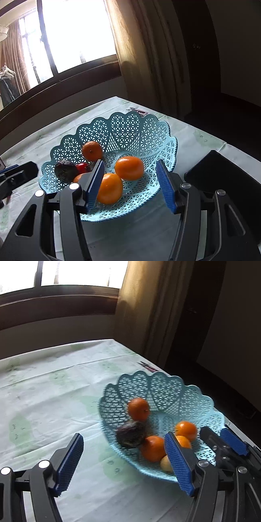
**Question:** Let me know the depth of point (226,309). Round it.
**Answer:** 160 cm

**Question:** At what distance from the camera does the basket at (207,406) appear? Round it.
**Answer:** 25 cm

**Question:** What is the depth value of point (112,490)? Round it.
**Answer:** 15 cm

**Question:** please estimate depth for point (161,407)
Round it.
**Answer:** 28 cm

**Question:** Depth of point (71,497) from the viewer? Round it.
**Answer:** 13 cm

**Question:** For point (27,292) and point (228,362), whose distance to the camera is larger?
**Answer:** Point (228,362)

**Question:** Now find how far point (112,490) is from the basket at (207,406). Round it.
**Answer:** 22 cm

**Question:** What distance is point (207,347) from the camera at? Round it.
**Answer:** 206 cm

